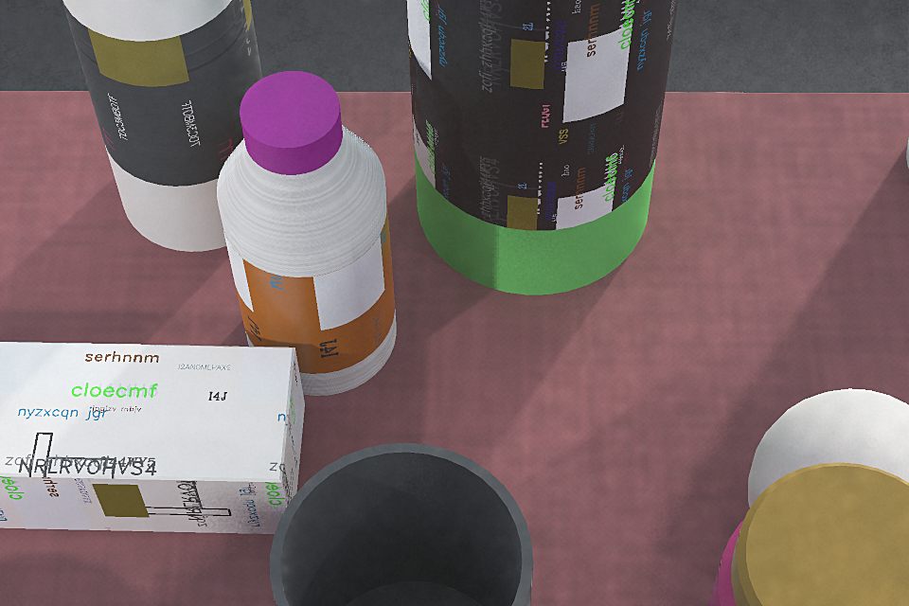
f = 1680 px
<question>How far is the bottle at pixel (309, 234) to the spot at pixel (776, 551)? Reply in plain English.</question>
<answer>Measured in 3D, the distance from the bottle at pixel (309, 234) to the spot at pixel (776, 551) is 180 millimeters.</answer>
<question>Pick the nearer of the spot at pixel (237, 258) and the spot at pixel (502, 490). Reply in plain English.</question>
<answer>Comparing the spot at pixel (237, 258) and the spot at pixel (502, 490), the smaller distance from the camera belongs to the spot at pixel (502, 490).</answer>
<question>The spot at pixel (15, 154) is less than 1000 millimeters from camera, true?</question>
<answer>Yes.</answer>
<question>Which is farther away in this picture, the spot at pixel (871, 407) or the spot at pixel (43, 289)? Reply in plain English.</question>
<answer>When the spot at pixel (871, 407) and the spot at pixel (43, 289) are compared by camera distance, the farther is the spot at pixel (43, 289).</answer>
<question>Estimate the camera's range to the bottle at pixel (309, 234). Reply in plain English.</question>
<answer>The bottle at pixel (309, 234) sits 515 millimeters from the camera.</answer>
<question>How far from the camera would you say the spot at pixel (776, 551) is? Reply in plain English.</question>
<answer>The scene depth at the spot at pixel (776, 551) is 416 millimeters.</answer>
